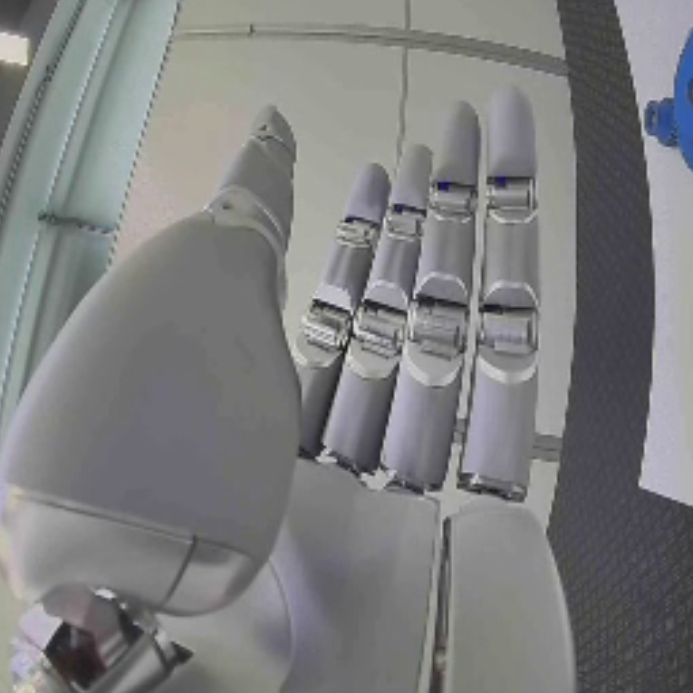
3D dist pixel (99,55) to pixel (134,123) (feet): 2
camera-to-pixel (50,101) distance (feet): 4
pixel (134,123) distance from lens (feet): 5
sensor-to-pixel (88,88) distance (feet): 5
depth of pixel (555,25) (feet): 3
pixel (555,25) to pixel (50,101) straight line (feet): 7
